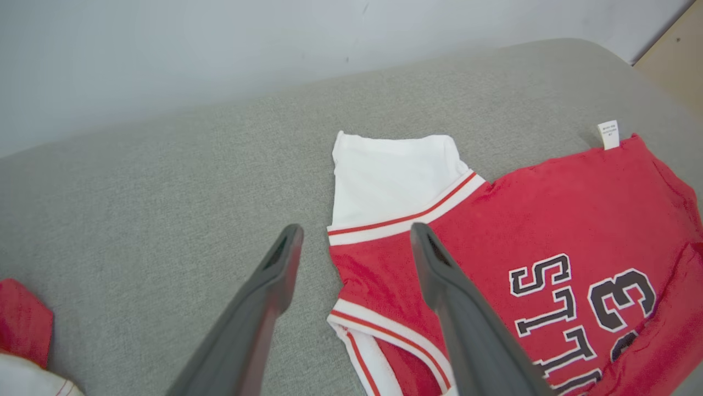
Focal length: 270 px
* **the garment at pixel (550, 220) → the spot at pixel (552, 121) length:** 6.2 inches
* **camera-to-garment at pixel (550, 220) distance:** 9.7 inches
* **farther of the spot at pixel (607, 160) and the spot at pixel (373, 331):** The spot at pixel (607, 160)
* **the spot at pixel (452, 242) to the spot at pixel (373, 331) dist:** 3.9 inches
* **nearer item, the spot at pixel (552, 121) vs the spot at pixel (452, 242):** The spot at pixel (452, 242)
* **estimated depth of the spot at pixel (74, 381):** 6.4 inches
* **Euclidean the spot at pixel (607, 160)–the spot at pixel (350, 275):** 12.6 inches
